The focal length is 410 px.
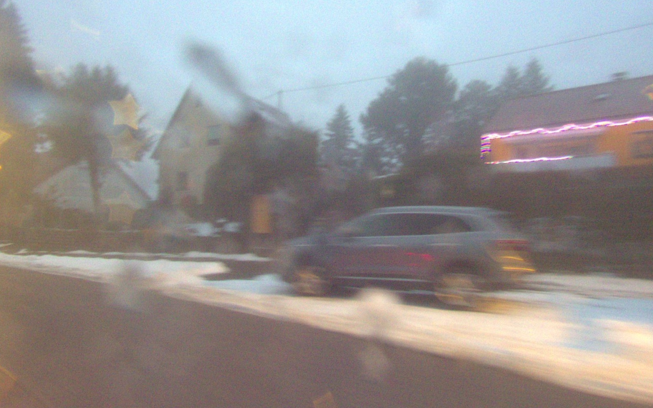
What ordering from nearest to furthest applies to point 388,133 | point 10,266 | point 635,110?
point 10,266, point 635,110, point 388,133

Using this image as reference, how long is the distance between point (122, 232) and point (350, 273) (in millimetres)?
12991

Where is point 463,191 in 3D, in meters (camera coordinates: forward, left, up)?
(10.45, -3.44, 0.28)

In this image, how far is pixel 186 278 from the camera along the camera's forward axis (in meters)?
9.11

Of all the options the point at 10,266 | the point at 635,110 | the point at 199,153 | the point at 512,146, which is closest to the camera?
the point at 10,266

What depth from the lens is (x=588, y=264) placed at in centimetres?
902

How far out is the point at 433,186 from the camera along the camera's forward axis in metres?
10.9

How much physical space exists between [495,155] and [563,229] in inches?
152

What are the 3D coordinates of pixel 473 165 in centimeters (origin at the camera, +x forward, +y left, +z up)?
(1250, -440, 113)

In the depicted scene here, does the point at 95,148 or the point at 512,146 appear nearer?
the point at 95,148

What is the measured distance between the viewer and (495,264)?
6251 mm

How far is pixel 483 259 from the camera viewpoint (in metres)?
6.32

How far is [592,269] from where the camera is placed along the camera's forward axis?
29.3 feet

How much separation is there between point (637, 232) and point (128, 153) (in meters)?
22.7

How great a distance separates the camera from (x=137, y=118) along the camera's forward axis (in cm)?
194

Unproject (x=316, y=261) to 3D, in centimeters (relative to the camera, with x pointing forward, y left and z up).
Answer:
(728, 18, -100)

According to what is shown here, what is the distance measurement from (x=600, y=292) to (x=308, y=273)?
18.5 ft

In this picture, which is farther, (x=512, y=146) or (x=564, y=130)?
(x=512, y=146)

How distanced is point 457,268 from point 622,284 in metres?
4.32

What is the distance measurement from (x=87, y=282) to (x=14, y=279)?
8.47 feet

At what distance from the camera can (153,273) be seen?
367 inches

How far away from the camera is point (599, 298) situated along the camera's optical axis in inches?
300

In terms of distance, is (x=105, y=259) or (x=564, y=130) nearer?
(x=105, y=259)
